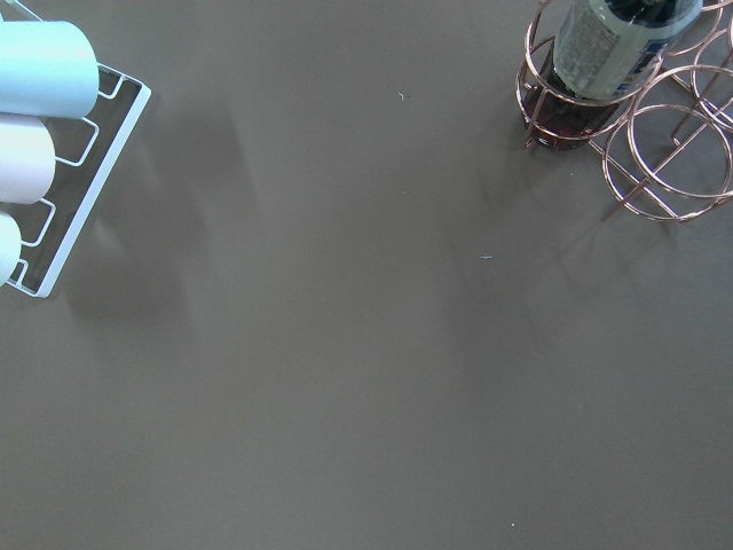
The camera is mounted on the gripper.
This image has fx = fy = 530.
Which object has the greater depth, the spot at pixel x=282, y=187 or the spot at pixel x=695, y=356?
the spot at pixel x=282, y=187
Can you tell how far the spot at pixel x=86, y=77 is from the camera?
41.7 centimetres
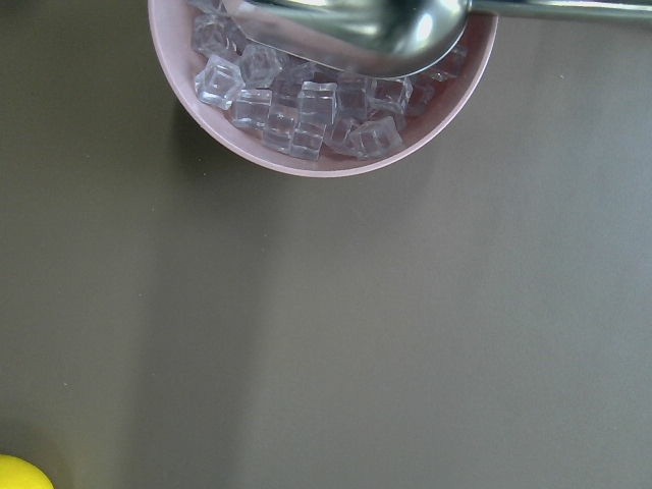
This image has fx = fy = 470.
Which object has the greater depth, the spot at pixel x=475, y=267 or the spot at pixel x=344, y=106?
the spot at pixel x=475, y=267
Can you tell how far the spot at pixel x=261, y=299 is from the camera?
37.2 centimetres
